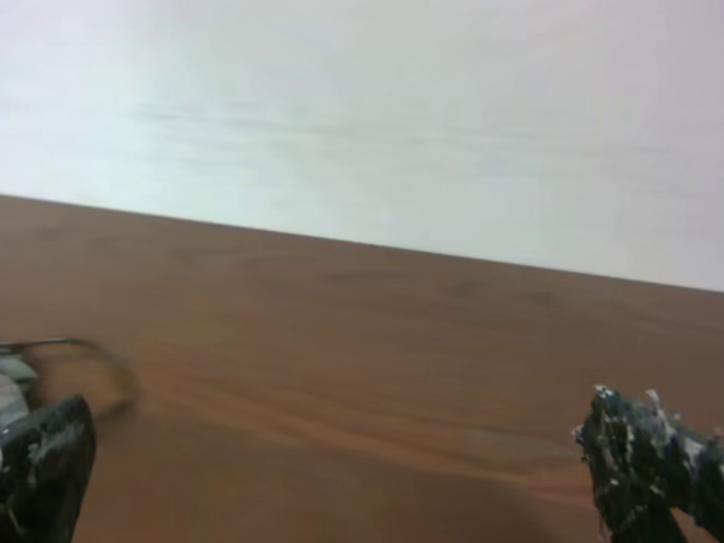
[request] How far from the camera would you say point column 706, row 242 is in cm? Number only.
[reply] 53.3
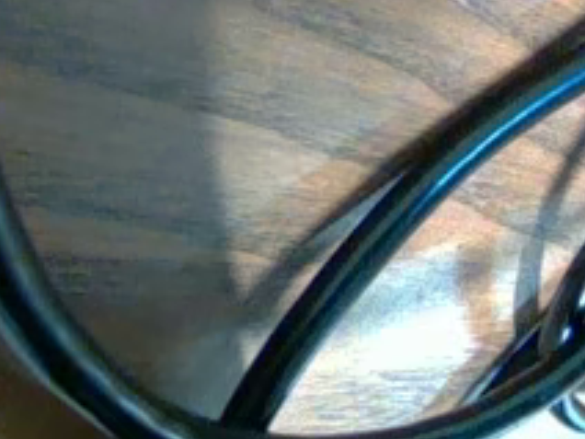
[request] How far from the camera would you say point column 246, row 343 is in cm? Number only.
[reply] 9.1
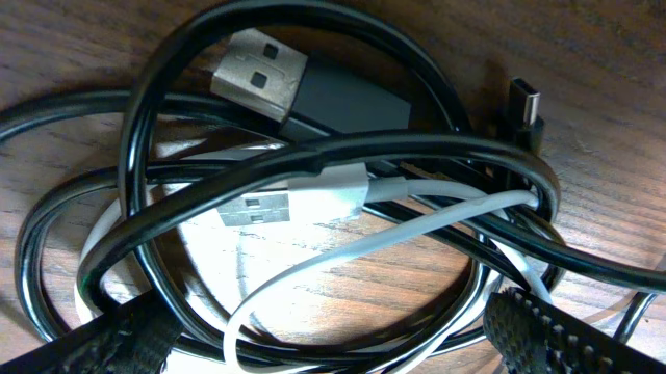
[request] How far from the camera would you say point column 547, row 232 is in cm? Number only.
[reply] 8.1
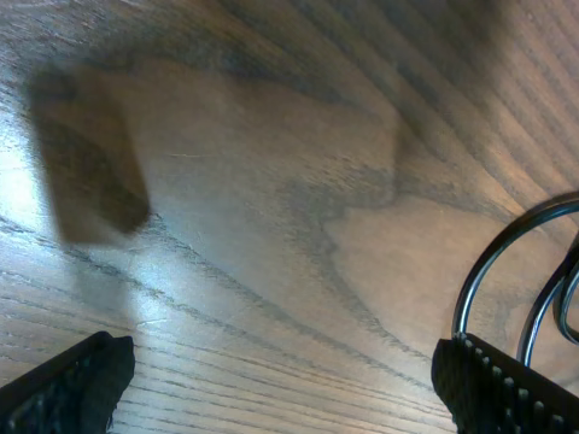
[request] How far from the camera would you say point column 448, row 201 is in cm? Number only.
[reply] 14.3
